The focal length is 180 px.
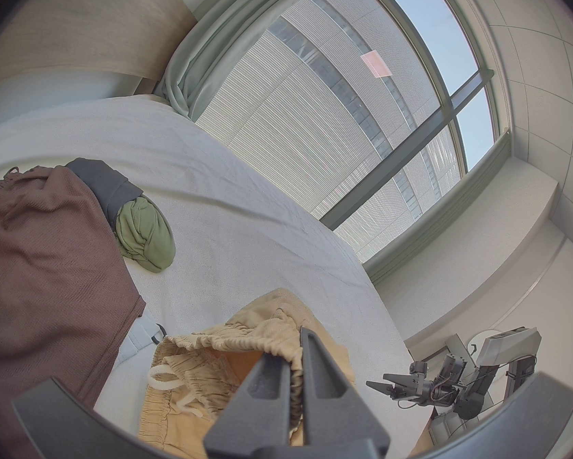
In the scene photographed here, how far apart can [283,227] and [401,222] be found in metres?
1.566

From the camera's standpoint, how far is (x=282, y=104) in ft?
3.388

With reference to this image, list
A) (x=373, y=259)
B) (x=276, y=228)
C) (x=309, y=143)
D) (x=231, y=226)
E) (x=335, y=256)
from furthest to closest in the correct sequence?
(x=373, y=259), (x=309, y=143), (x=335, y=256), (x=276, y=228), (x=231, y=226)

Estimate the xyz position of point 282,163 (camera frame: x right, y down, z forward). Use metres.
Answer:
(-0.033, -0.488, 1.280)

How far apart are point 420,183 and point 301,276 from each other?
1.704m

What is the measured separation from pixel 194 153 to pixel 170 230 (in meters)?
0.470

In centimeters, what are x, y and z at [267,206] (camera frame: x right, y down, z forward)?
(-8.6, -10.0, 78.4)

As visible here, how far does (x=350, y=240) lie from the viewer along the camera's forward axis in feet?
5.635

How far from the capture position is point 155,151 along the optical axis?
1.408 ft

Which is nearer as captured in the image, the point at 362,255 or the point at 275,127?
the point at 275,127

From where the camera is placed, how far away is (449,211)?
60.51 inches

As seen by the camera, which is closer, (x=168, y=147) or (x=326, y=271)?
(x=168, y=147)

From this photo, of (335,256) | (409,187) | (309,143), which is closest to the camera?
(335,256)

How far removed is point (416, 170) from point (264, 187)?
144.4 cm

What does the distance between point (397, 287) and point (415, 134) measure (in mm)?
1636

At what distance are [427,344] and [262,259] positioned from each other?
2492 mm

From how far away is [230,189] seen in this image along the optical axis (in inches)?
25.01

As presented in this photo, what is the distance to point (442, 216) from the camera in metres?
1.564

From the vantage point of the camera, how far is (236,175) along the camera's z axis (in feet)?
2.572

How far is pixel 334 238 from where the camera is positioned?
1.389 metres

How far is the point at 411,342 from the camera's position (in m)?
1.522

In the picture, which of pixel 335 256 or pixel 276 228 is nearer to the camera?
pixel 276 228

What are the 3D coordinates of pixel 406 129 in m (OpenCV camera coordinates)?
(1.036, -0.887, 1.239)
